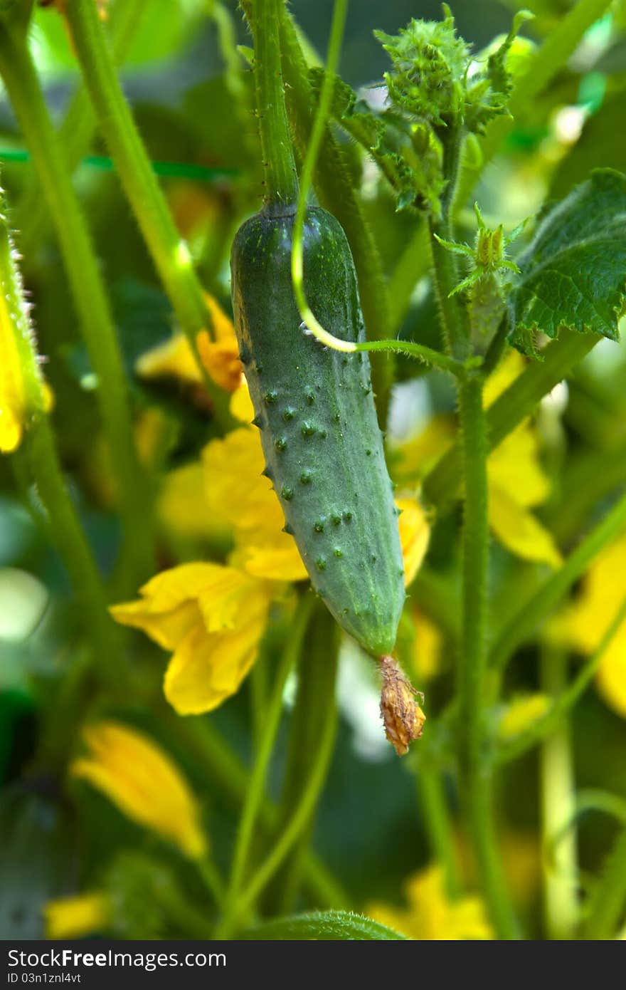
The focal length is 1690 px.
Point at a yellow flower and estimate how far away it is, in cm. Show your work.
Location: (202, 629)
Edge pixels: (195, 563), (208, 710)
Apparent span = sqrt((208 - 195)**2 + (710 - 563)**2) = 148 px
Physical span ~ 3.7 cm
Depth = focal length * physical span / apparent span = 1690 * 3.7 / 148 = 42.2 cm
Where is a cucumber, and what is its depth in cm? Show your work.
Location: (321, 420)
Edge pixels: (270, 206), (373, 654)
Apparent span = sqrt((373 - 270)**2 + (654 - 206)**2) = 460 px
Physical span ~ 9.6 cm
Depth = focal length * physical span / apparent span = 1690 * 9.6 / 460 = 35.3 cm
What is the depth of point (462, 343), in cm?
38.7
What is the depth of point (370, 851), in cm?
64.2
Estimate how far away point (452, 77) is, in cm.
36.6
